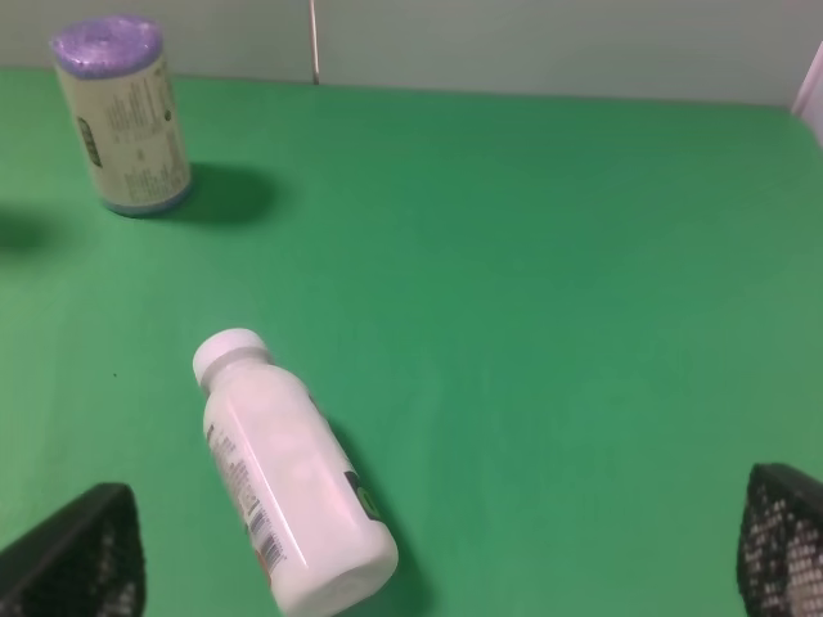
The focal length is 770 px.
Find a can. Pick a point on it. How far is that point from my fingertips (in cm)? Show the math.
Where the fingertips would meet: pixel (438, 512), depth ≈ 12.0 cm
Can: pixel (124, 115), depth ≈ 45.1 cm
Ahead = object depth - fingertip depth = 45.1 - 12.0 = 33.1 cm
Right of the fingertips ≈ -16.9 cm
Down from the fingertips ≈ -14.5 cm
Distance = √(ahead² + right² + down²) = √(33.1² + (-16.9)² + (-14.5)²) = 39.9 cm
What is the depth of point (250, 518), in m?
0.33
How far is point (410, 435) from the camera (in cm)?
39.5
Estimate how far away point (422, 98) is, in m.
0.62
